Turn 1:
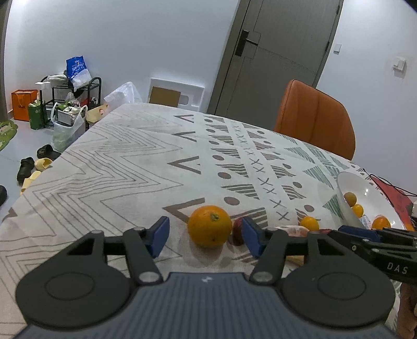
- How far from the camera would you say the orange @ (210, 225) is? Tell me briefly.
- The camera is 15.4 cm from the orange @ (210, 225).
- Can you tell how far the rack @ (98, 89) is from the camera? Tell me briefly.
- Roughly 142.2 cm.
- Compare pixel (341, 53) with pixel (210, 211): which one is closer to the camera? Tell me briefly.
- I'd say pixel (210, 211).
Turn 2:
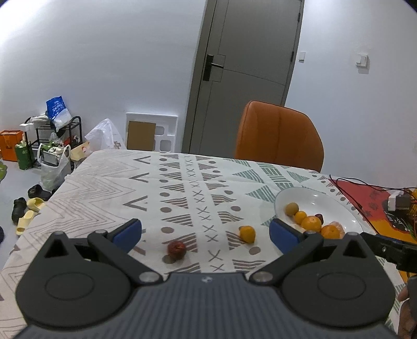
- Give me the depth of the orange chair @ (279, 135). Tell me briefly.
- About 81.1 cm from the camera.
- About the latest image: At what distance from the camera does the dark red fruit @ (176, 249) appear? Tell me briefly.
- The dark red fruit @ (176, 249) sits about 23.0 cm away.
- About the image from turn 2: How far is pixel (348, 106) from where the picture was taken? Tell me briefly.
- About 91.3 cm.
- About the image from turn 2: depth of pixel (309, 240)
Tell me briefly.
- Roughly 8.2 cm from the viewpoint.
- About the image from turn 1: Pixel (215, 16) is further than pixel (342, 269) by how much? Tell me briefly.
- Depth difference is 108.8 cm.
